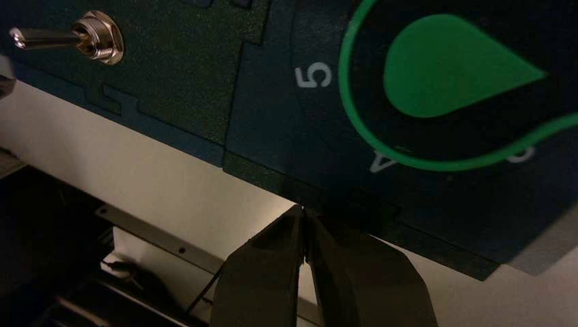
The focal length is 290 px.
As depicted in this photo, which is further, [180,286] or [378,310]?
[180,286]

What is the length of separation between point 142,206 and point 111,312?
0.484ft

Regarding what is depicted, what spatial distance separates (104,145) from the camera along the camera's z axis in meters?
0.257

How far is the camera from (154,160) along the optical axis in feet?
0.806

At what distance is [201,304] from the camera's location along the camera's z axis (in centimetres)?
46.4

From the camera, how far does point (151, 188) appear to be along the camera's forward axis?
0.866 feet

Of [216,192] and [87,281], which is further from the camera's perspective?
[87,281]

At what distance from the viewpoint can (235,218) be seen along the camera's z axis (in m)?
0.247

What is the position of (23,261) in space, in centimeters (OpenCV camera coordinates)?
(-27.0, 10.0, 29.2)

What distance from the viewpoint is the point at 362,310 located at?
0.069m

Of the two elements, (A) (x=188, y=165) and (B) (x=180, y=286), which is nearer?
(A) (x=188, y=165)

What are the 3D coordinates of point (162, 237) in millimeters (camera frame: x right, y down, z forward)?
(-197, 117, 452)

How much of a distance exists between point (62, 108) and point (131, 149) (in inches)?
2.87

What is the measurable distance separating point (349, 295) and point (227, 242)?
20.8 centimetres

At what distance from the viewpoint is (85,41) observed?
100mm

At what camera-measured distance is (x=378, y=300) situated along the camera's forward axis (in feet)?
0.229

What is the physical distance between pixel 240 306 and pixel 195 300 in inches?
18.41

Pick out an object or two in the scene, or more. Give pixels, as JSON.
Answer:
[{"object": "green dial", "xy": [443, 67]}]
